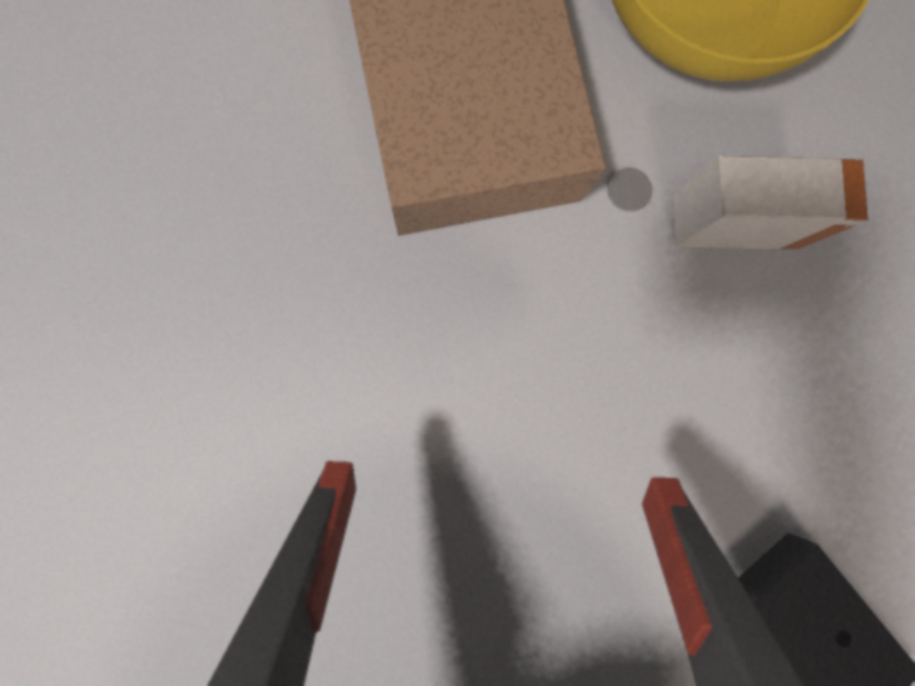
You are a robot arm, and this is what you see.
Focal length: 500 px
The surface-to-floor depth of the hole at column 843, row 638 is 4 mm.
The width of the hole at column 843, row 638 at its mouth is 6 mm.
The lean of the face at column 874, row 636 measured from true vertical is 90°.
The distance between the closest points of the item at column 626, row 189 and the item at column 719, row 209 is 10 mm.
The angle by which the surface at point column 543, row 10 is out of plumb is 90°.
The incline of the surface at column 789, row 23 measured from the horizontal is 36°.
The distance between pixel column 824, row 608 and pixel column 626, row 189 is 182 mm.
